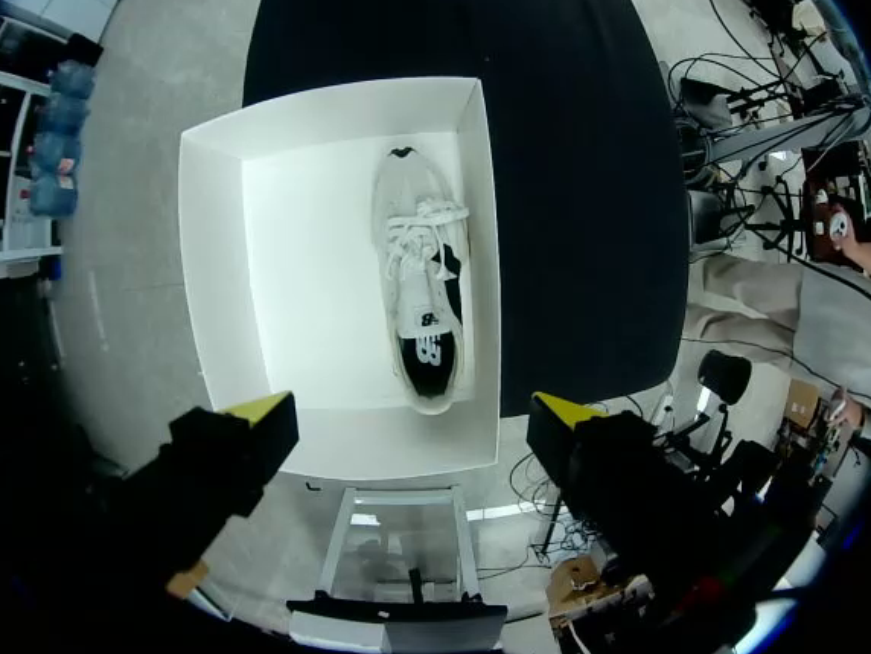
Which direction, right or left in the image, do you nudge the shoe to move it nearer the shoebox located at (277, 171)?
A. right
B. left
B
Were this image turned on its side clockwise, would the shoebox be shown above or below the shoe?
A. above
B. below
A
